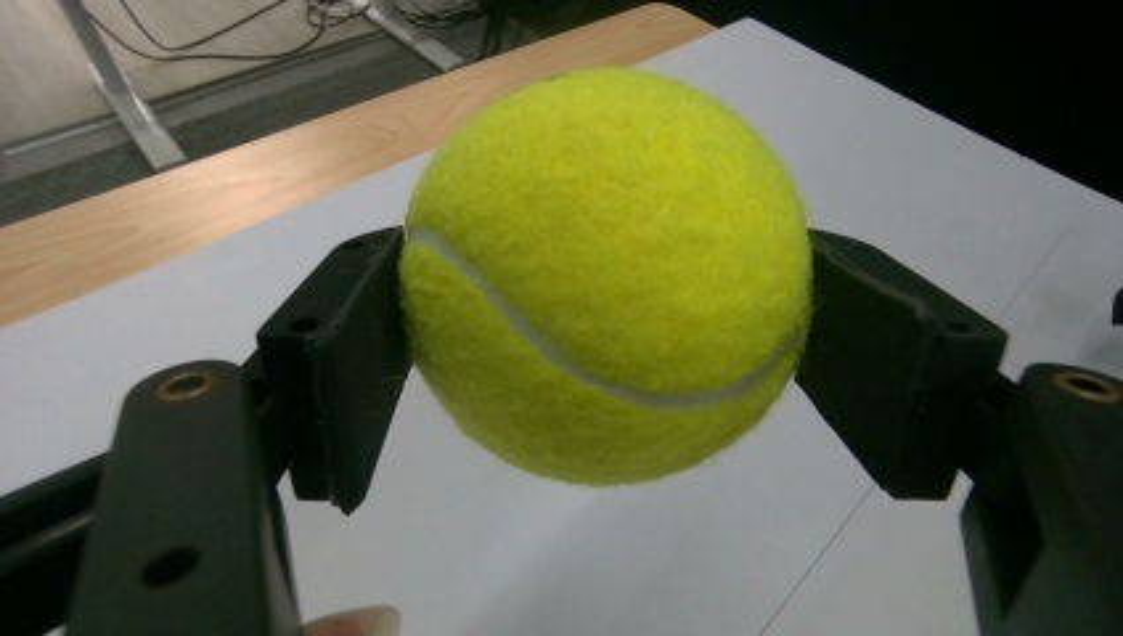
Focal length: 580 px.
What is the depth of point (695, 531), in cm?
22.5
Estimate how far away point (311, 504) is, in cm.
21.9
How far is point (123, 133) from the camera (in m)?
1.381
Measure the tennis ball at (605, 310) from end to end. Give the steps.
True span ≈ 6.6 cm
Edge pixels: (605, 70), (605, 483)
Span in the image = 483 - 70 = 413 px
